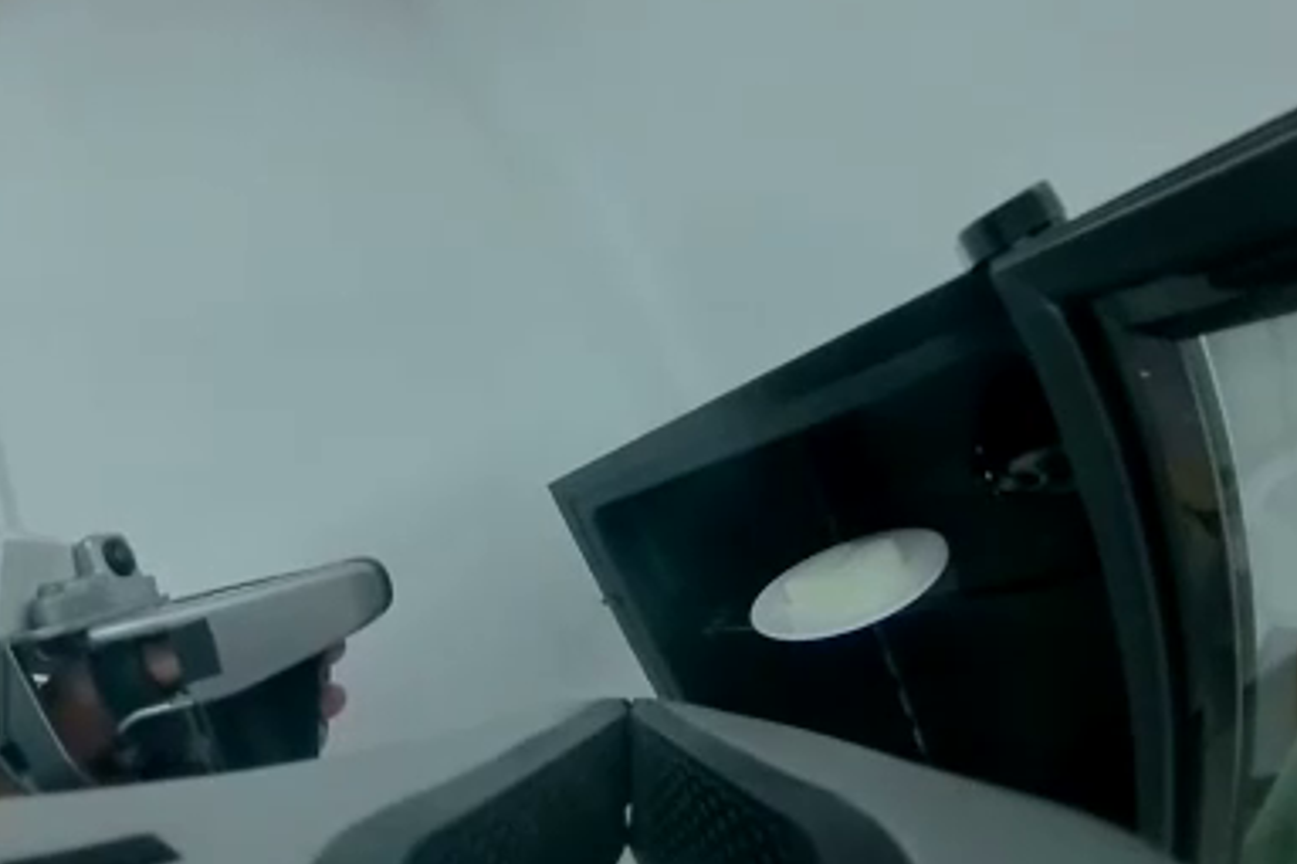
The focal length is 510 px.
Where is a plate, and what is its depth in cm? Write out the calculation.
Pixel: (848, 581)
Opposite edges: (748, 621), (951, 553)
Span in the image = √((951 - 748)² + (621 - 553)²) = 214 px
Physical span ≈ 15.6 cm
Distance from the camera = focal length × physical span / span in the image = 510 × 15.6 / 214 = 37.2 cm
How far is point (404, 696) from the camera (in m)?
0.616
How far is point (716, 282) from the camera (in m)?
0.836
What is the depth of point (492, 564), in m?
0.747
